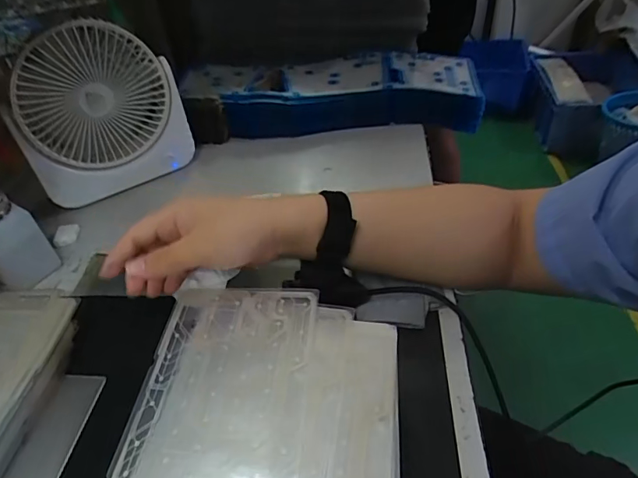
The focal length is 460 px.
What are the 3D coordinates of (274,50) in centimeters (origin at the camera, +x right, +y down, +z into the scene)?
(-7.8, -33.0, 79.5)

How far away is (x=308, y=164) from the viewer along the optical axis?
63.2 cm

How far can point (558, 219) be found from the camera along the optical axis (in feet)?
1.219

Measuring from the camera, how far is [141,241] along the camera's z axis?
36.5cm

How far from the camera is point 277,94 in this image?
653 mm

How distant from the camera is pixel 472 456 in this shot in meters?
0.321

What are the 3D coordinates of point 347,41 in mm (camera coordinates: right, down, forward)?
(45, -319, 738)

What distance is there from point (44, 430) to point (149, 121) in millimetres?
369

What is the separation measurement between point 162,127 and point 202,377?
1.202 ft

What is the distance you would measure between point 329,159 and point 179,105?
20.9 centimetres

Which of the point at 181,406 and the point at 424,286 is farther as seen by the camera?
the point at 424,286

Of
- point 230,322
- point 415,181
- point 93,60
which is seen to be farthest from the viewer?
point 415,181

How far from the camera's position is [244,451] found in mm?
295

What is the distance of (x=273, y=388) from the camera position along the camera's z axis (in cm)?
32.5

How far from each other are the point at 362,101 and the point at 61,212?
1.440 feet

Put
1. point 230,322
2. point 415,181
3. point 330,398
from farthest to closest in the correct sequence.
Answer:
1. point 415,181
2. point 230,322
3. point 330,398

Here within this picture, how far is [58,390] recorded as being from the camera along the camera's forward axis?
1.234ft

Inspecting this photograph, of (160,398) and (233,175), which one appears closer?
(160,398)

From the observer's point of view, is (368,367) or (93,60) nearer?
(368,367)

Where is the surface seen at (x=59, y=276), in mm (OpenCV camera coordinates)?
(-284, 41, 490)

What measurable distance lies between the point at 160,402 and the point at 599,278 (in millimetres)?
329

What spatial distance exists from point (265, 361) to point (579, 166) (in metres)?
2.557

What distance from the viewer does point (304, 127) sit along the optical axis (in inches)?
26.70
